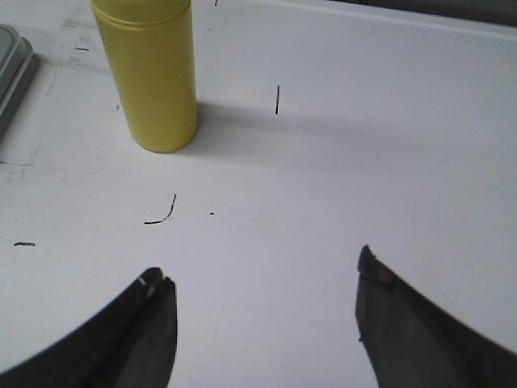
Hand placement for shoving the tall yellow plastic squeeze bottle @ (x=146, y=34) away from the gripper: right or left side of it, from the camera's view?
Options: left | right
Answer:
right
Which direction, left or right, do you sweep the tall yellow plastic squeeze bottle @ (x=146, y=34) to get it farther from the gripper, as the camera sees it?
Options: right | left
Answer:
left
